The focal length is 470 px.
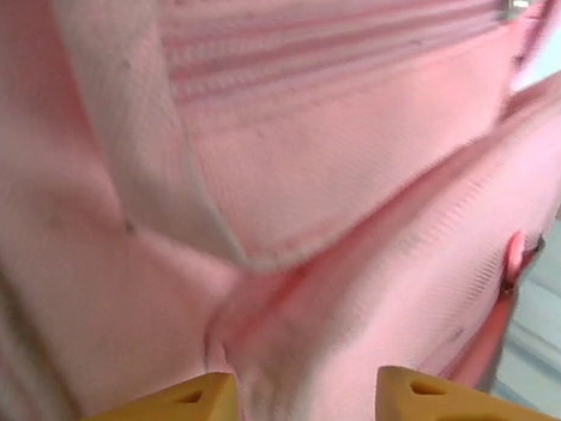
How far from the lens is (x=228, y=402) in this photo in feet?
0.284

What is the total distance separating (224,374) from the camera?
88 mm

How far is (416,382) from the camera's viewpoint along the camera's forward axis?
8.2cm

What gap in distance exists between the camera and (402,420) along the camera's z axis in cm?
7.2

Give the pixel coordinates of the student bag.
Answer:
(341, 173)

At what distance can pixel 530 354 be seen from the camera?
718 mm
